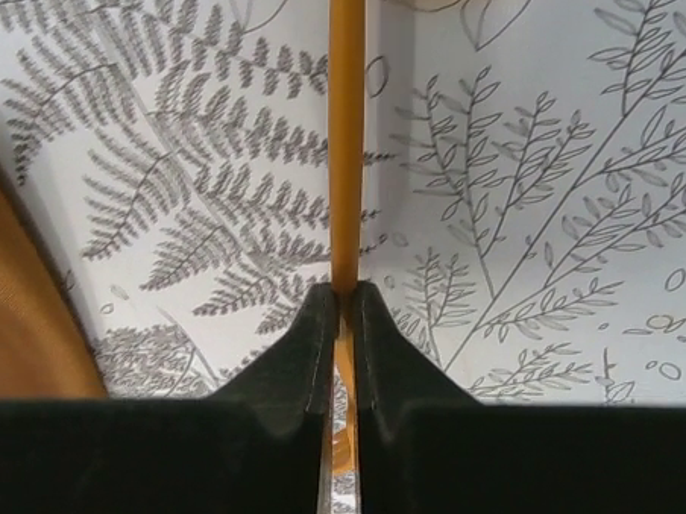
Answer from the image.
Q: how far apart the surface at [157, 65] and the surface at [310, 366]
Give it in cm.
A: Around 7.6 centimeters.
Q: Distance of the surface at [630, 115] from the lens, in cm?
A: Depth: 11.6 centimeters.
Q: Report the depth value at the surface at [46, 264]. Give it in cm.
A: Around 18.8 centimeters.
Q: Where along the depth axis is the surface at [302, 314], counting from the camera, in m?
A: The depth is 0.121 meters.
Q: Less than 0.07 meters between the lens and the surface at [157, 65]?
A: no
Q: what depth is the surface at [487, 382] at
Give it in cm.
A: Somewhere near 19.1 centimeters.
